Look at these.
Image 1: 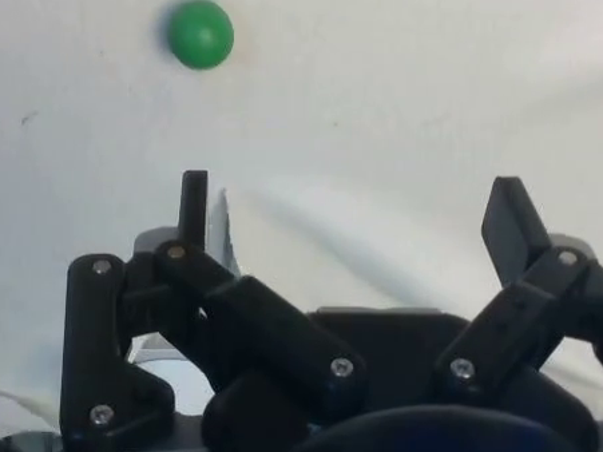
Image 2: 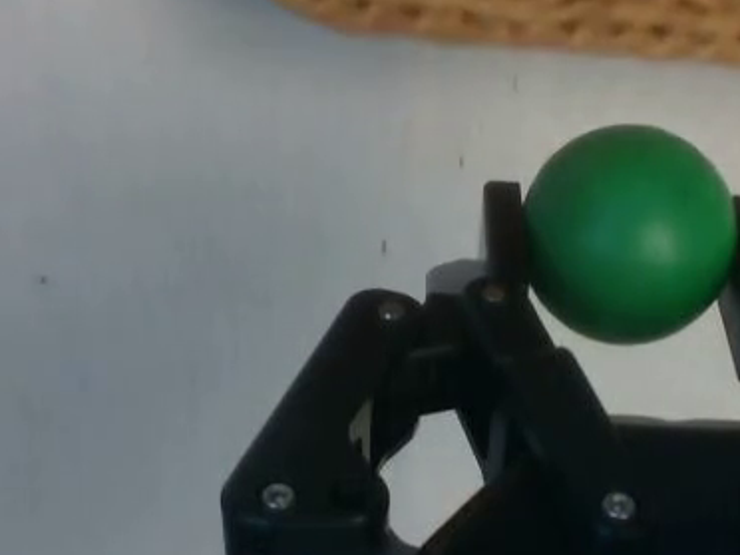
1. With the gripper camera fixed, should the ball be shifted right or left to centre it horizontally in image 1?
right
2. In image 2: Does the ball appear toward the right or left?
right
